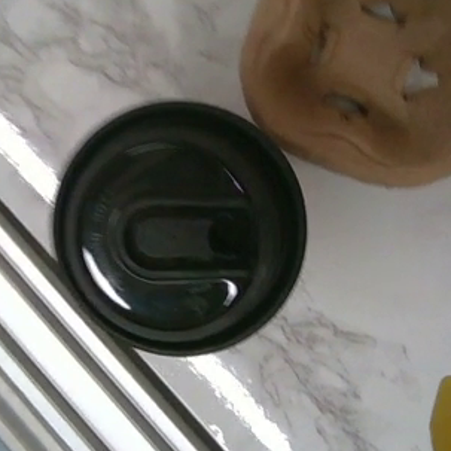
Moving the center of a region of interest from the cup carrier over to the takeout coffee, is the horizontal move to the left or right?
left
Suppose the takeout coffee leans over sideways onto the cup carrier. Which side of the takeout coffee should be propped, left or right, camera's view?
right
To approach the black lid, should a gripper at the image's centre head left or right in the picture?
left
